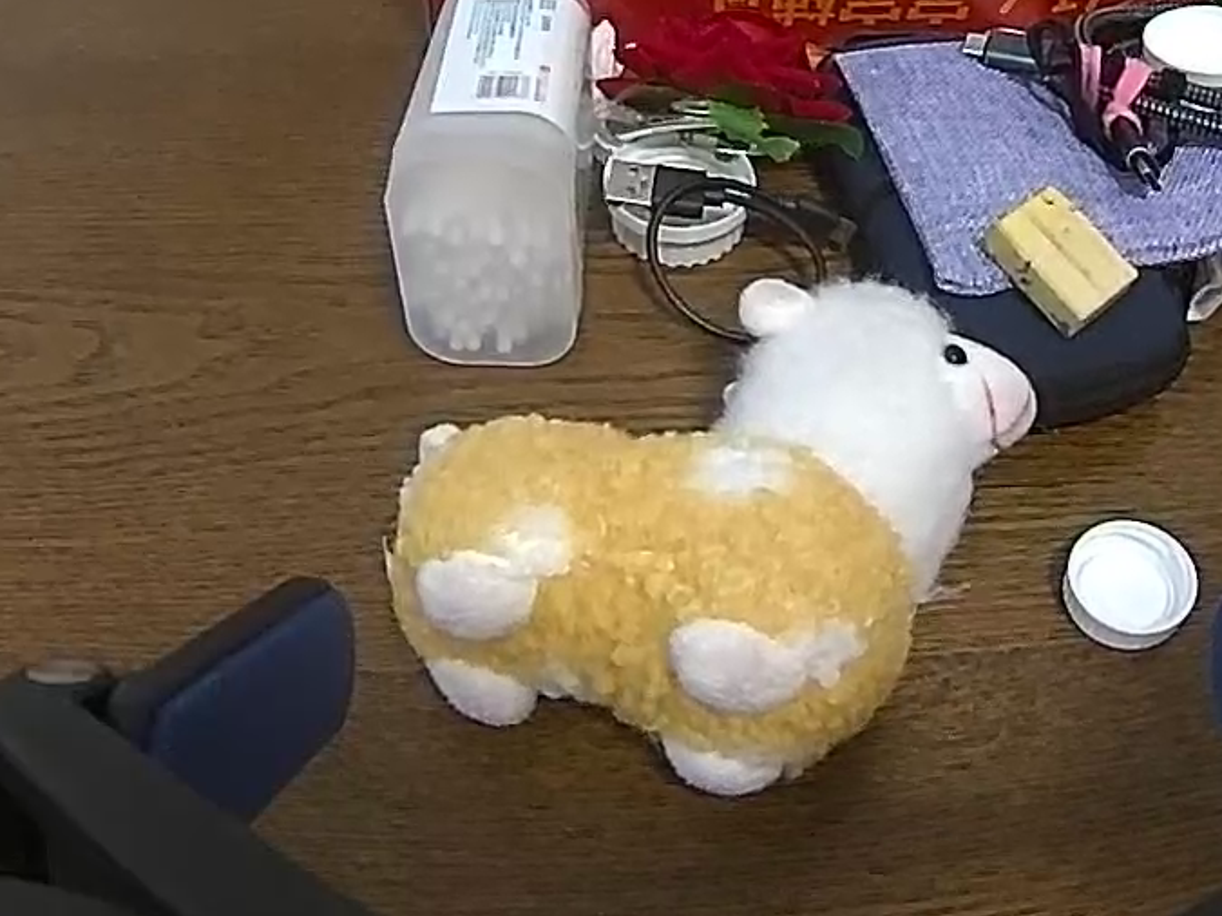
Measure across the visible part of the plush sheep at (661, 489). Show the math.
Real span ≈ 8.5 cm
Edges: (521, 416), (909, 620)
Apparent span = √((909 - 521)² + (620 - 416)²) = 438 px
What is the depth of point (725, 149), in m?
0.38
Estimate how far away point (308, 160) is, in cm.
39.1
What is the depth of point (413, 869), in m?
0.24
